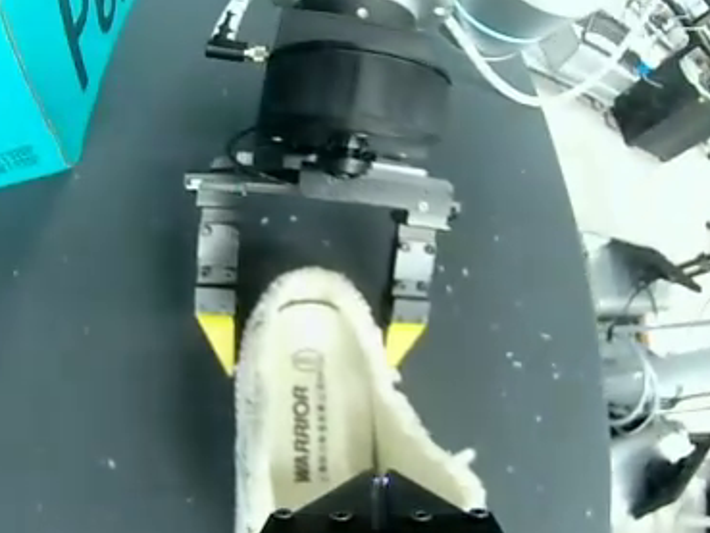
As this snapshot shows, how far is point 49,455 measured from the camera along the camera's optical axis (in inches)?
6.62

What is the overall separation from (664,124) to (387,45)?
2166 mm

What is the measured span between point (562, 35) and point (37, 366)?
200.0 centimetres

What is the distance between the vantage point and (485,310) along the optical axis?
28.6 centimetres

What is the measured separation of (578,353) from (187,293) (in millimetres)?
306

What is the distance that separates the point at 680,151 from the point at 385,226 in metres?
2.44

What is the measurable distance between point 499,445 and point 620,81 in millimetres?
2118

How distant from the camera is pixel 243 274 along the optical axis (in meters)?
0.24

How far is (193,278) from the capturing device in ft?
0.76

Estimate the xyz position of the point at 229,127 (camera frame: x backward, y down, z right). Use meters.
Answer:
(-0.273, -0.102, -0.090)

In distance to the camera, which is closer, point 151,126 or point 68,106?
point 68,106

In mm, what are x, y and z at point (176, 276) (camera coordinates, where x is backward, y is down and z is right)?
(-229, 3, -107)

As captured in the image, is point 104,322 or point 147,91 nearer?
point 104,322

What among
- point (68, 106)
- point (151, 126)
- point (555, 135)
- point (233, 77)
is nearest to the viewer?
point (68, 106)

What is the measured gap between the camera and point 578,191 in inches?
61.19

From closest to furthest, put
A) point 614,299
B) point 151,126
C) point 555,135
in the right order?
1. point 151,126
2. point 614,299
3. point 555,135

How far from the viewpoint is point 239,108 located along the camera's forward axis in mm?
281

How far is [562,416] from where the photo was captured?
27.9cm

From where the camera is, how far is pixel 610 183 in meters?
1.69

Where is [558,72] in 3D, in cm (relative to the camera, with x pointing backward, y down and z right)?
(-157.0, -94.4, 91.1)

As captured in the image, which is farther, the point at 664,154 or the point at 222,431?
the point at 664,154

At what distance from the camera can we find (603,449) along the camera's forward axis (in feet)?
0.93

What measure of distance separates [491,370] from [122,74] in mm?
368
